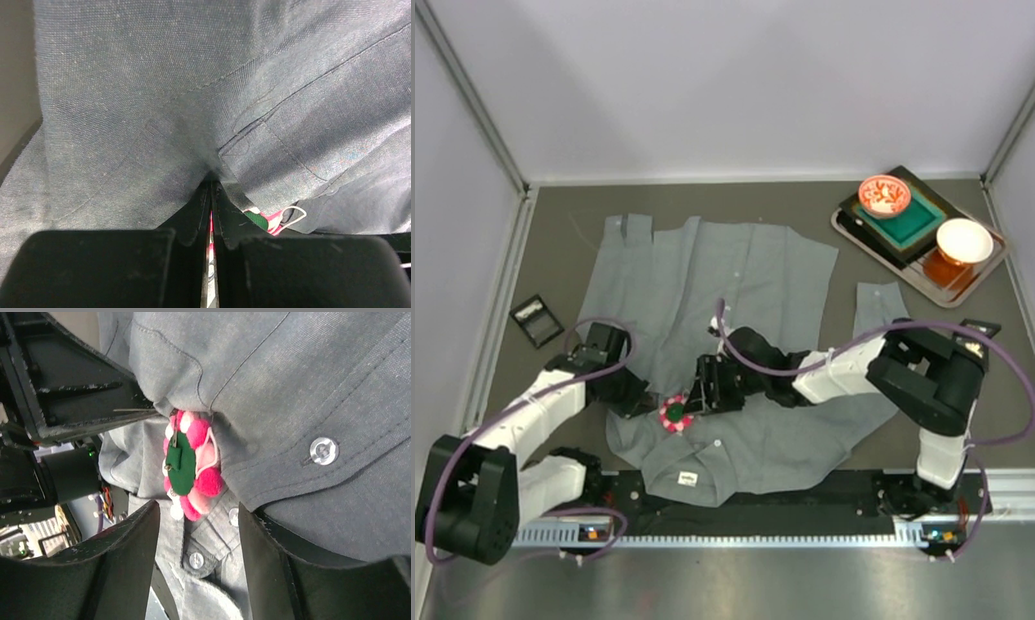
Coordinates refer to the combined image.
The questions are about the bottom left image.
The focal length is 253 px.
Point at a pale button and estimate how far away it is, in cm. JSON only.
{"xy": [323, 450], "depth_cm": 10.2}
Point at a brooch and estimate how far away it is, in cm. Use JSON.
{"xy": [191, 466], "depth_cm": 14.2}
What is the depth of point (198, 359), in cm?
12.5
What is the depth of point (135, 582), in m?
0.089
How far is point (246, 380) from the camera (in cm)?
11.2
